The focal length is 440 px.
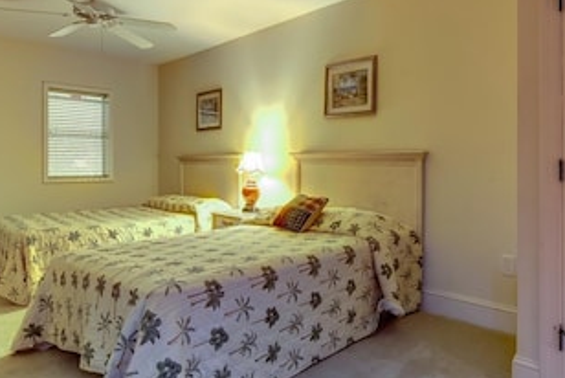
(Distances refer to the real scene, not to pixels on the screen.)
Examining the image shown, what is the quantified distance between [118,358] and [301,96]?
279 centimetres

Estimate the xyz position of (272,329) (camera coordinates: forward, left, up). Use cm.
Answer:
(226, 2, -69)

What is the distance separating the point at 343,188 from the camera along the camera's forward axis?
12.1ft

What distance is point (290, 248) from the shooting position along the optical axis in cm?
270

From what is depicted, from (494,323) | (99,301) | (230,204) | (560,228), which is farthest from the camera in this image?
(230,204)

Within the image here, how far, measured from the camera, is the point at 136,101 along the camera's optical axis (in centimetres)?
616

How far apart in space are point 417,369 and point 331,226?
1.20 metres

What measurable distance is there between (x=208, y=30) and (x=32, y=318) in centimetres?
310

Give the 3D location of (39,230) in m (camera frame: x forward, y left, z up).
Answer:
(3.98, 1.89, -0.31)

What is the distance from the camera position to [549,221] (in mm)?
1804

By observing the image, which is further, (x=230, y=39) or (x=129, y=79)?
(x=129, y=79)

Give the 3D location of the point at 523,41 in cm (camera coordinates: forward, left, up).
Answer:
(185, -113, 69)

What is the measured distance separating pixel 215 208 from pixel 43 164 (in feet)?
7.12

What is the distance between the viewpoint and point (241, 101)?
492 centimetres

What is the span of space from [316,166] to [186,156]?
231cm

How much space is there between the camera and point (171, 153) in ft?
20.1

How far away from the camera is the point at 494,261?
108 inches

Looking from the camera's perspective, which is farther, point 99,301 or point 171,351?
point 99,301

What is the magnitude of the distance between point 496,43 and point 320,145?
177 cm

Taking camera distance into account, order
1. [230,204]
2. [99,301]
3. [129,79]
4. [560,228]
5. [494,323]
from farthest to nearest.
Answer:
[129,79], [230,204], [494,323], [99,301], [560,228]

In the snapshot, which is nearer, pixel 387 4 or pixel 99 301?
pixel 99 301

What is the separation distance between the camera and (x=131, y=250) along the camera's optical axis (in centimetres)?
275

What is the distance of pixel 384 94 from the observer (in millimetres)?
3391
